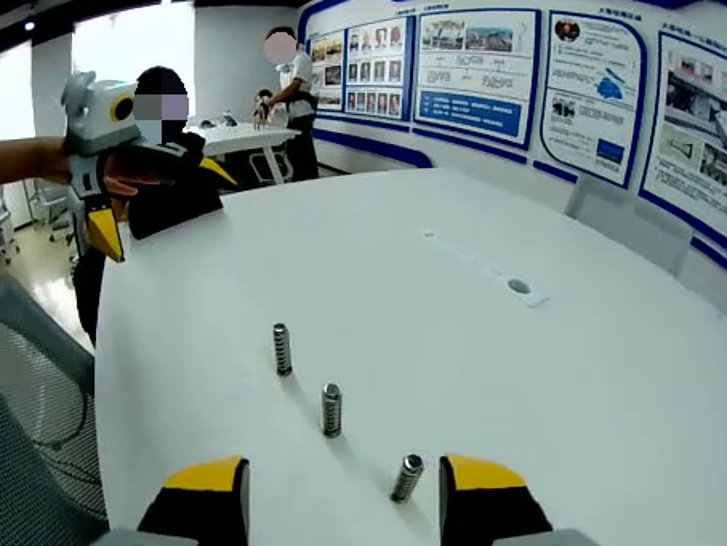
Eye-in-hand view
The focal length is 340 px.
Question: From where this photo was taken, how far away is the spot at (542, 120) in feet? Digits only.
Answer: 6.2

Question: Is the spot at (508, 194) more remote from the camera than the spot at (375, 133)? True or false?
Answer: False.

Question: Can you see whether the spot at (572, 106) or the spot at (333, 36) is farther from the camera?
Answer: spot at (333, 36)

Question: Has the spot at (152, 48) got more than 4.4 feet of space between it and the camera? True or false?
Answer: True.

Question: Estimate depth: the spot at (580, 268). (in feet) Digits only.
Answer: 2.0

